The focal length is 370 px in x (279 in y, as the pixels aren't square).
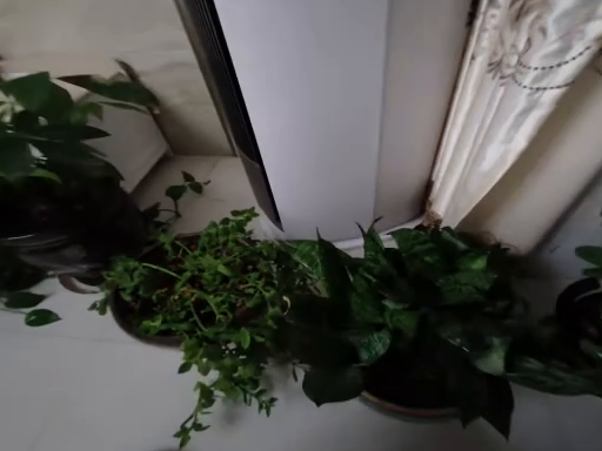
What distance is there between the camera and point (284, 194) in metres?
0.692

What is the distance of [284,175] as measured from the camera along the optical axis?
2.091ft

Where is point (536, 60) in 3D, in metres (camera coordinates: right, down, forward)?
(0.228, -0.212, 0.323)

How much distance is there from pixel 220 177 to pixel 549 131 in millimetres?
892

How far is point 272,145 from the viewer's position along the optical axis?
569 millimetres

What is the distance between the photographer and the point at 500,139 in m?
0.418

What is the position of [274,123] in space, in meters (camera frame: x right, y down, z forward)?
(-0.040, -0.202, 0.524)

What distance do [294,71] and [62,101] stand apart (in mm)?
546

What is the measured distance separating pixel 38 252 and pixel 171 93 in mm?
652

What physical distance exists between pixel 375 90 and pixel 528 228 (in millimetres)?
377

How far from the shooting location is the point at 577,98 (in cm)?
37.9

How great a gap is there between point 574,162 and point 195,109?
3.086ft

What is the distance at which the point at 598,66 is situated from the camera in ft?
1.118

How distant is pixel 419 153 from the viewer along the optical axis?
0.667 meters

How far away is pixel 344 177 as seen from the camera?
64.7 cm

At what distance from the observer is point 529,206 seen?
0.543 meters

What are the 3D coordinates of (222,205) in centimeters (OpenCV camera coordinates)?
(-21.2, -7.5, 100.1)
